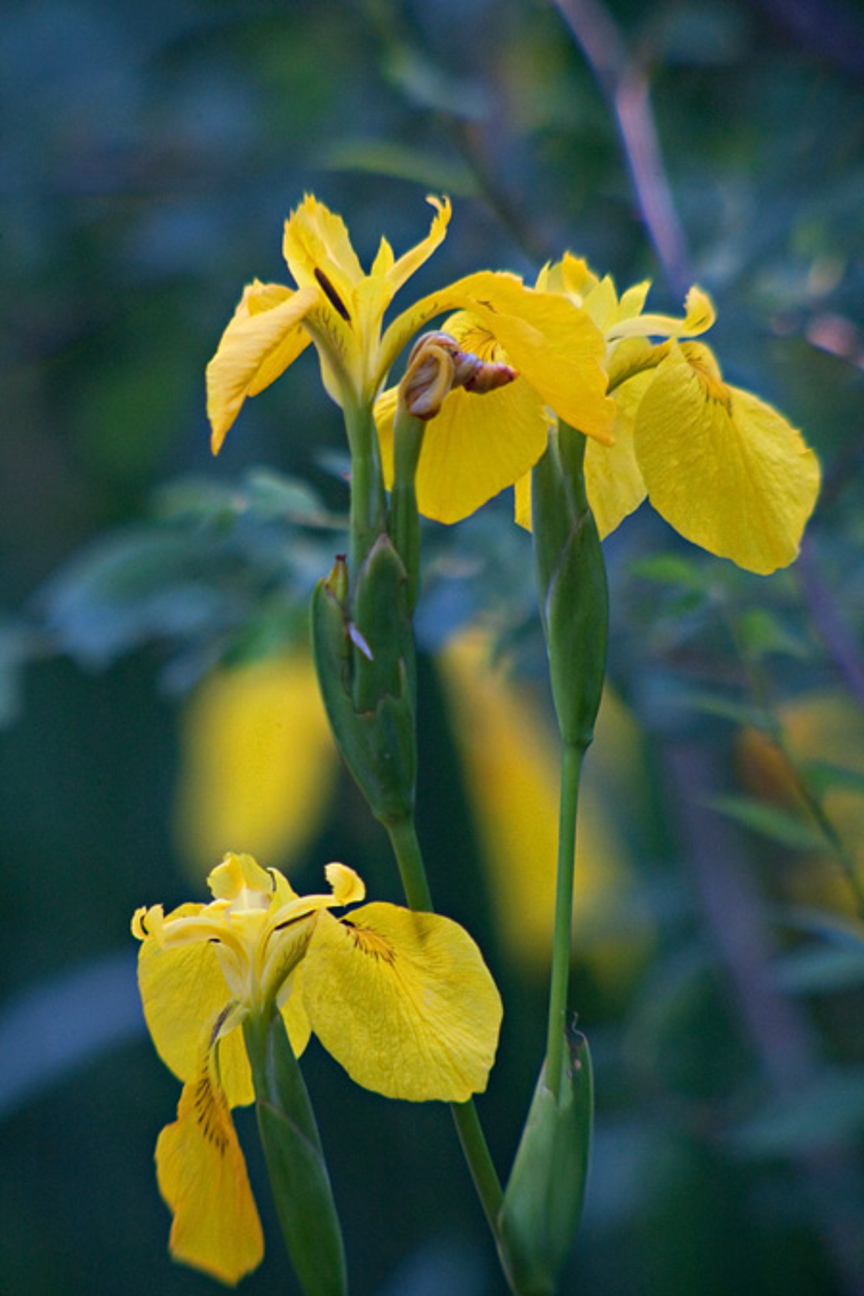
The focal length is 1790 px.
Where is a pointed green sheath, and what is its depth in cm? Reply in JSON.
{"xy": [571, 586], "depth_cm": 35.9}
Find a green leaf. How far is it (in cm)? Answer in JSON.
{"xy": [770, 822], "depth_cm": 45.5}
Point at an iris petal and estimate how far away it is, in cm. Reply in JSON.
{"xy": [724, 465], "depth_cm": 36.9}
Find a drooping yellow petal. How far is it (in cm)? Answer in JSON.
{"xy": [208, 1183], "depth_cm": 34.4}
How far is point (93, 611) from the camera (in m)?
0.589
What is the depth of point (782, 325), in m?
0.583
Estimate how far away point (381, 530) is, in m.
0.342
